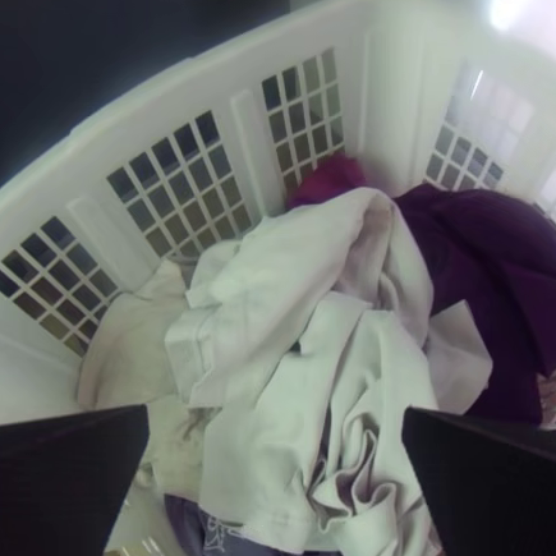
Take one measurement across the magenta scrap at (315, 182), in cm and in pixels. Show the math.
Real size: about 7.9 cm
Edge pixels: (290, 193), (359, 165)
Size in the image = sqrt((359 - 290)^2 + (193 - 165)^2) = 74 px
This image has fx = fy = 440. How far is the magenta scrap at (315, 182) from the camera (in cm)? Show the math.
Distance = focal length * real size / size in the image = 440 * 7.9 / 74 = 47.0 cm
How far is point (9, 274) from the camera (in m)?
0.302
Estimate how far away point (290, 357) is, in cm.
30.2
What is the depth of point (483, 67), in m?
0.309
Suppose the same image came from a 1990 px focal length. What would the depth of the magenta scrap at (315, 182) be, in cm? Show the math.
Distance = focal length * real size / size in the image = 1990 * 7.9 / 74 = 212.4 cm
